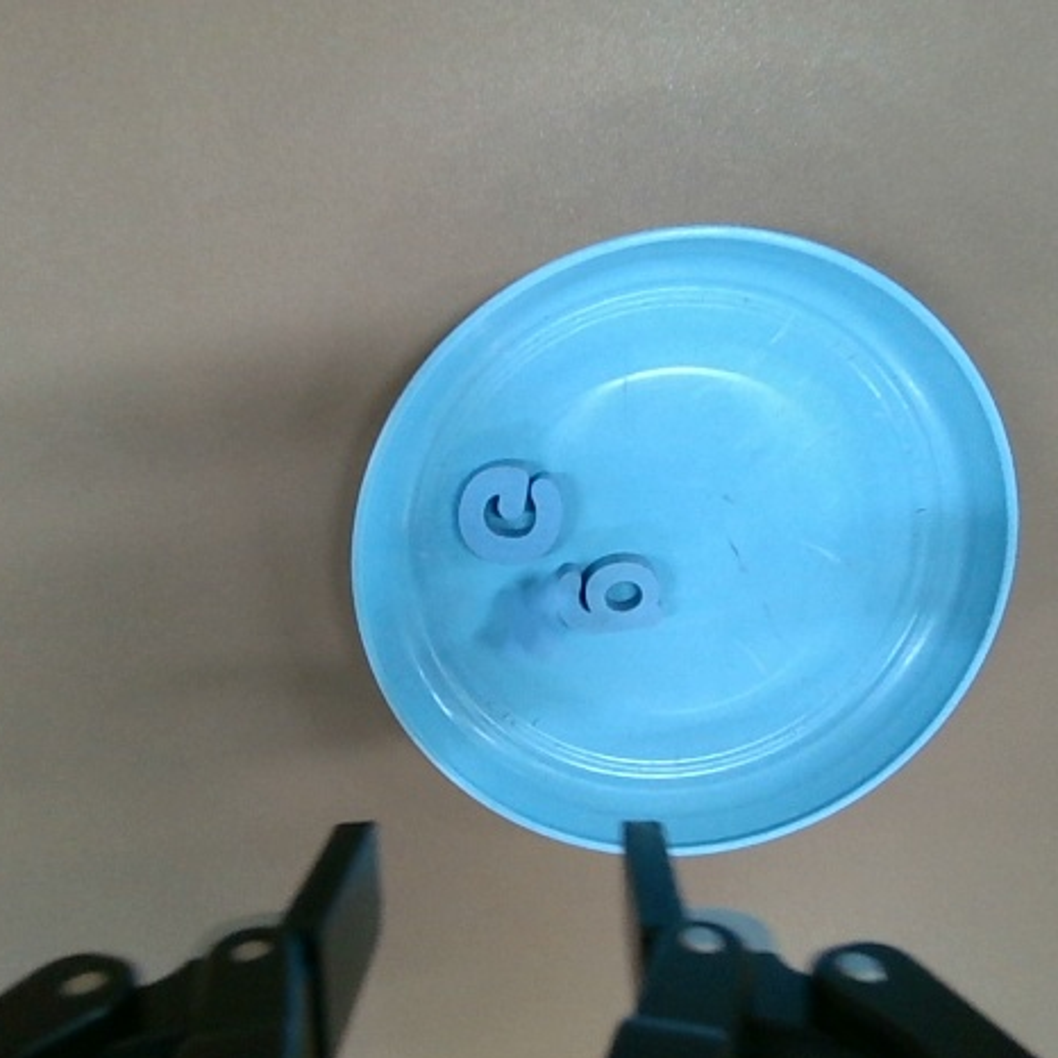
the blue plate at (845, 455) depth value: 10.7 inches.
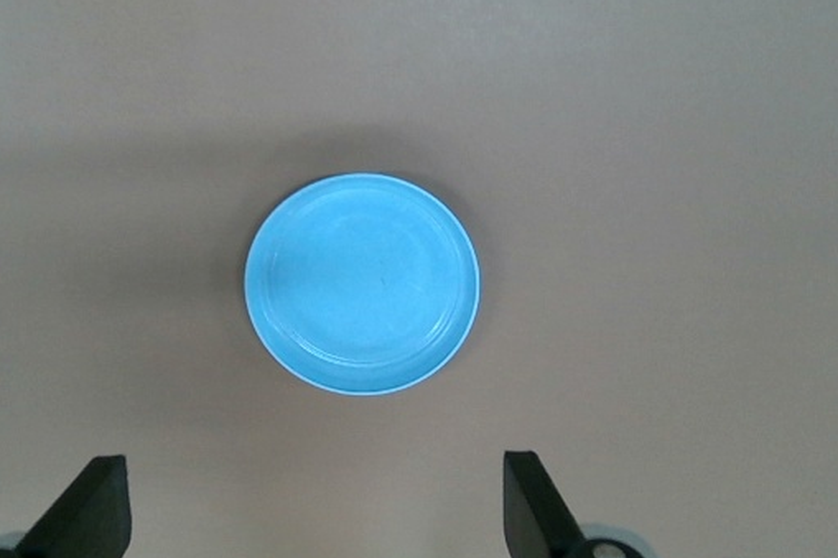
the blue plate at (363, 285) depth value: 22.0 inches.
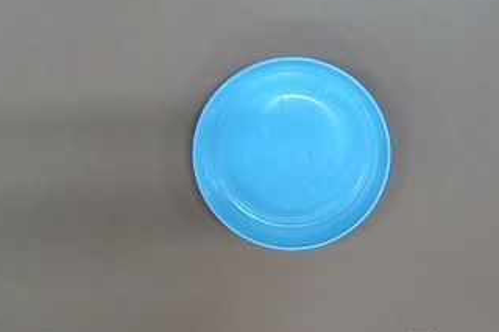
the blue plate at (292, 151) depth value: 24.6 inches.
